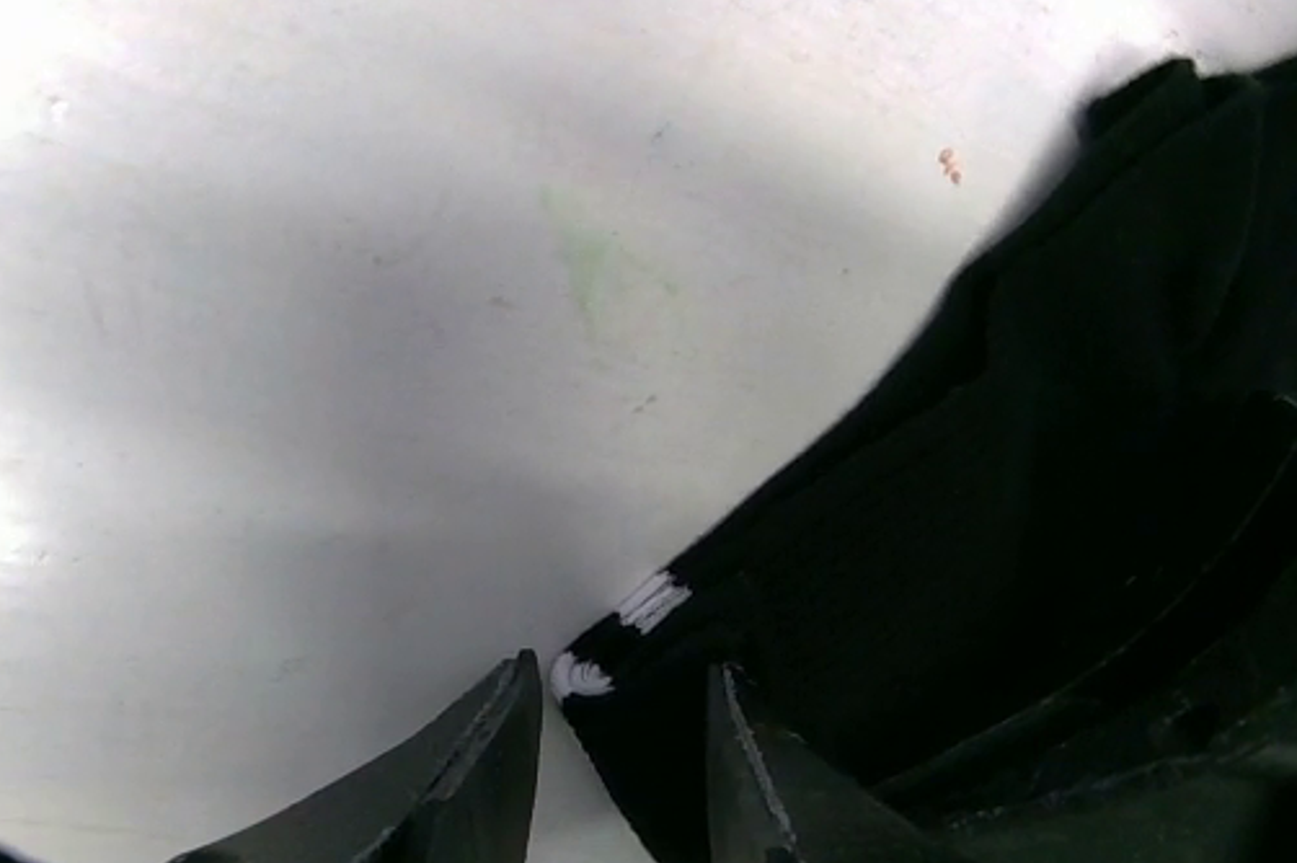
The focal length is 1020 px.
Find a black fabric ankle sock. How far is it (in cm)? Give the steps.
Position in the image: (985, 523)
Edge pixels: (896, 365), (1136, 625)
Apparent span = √((1136 - 896)² + (625 - 365)²) = 354 px
Physical span ≈ 5.8 cm
Distance = focal length × physical span / apparent span = 1020 × 5.8 / 354 = 16.7 cm
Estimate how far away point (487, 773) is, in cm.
11.4
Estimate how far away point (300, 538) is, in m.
0.13
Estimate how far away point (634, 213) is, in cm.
13.8
